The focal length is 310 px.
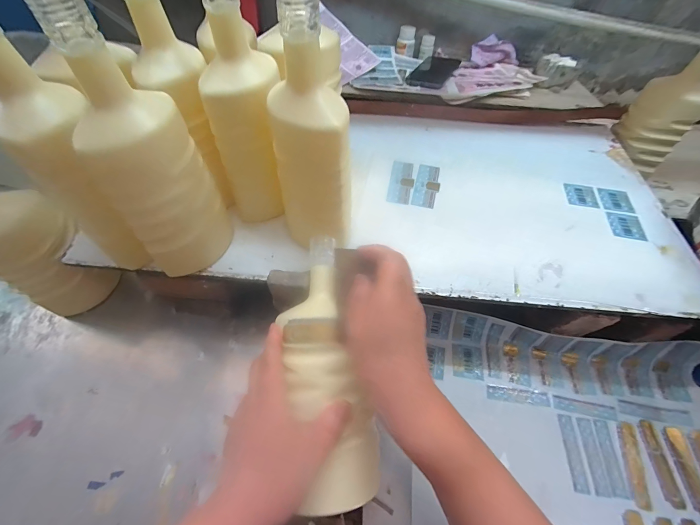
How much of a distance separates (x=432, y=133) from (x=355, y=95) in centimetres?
16.5

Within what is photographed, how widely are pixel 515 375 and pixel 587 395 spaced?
0.097 meters

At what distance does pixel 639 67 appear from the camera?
0.718 metres

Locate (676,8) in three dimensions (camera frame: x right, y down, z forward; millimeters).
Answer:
(656, -510, 620)

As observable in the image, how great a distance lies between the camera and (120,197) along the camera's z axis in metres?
0.281

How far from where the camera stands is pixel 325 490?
251 millimetres

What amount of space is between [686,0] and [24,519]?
4.323 ft

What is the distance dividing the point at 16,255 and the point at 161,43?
30.6 centimetres

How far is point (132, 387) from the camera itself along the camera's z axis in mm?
416

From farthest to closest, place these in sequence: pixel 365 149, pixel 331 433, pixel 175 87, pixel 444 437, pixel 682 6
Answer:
pixel 682 6 > pixel 365 149 > pixel 175 87 > pixel 331 433 > pixel 444 437

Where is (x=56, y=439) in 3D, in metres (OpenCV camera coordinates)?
(-0.365, 0.220, 0.383)

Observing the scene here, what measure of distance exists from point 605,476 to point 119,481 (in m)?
0.577

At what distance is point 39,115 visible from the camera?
0.256 metres

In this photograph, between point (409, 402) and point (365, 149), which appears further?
point (365, 149)

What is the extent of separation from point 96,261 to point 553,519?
62.8 cm

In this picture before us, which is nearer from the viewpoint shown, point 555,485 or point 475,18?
point 555,485

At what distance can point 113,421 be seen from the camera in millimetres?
393

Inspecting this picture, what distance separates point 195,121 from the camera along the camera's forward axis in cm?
33.5

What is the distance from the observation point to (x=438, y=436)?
0.227 m

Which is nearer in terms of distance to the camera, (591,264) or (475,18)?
(591,264)

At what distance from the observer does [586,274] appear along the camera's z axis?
0.377m

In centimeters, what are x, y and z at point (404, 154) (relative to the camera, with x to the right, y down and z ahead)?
(9.1, -18.0, 51.3)

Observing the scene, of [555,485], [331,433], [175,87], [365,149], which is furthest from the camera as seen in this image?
[365,149]
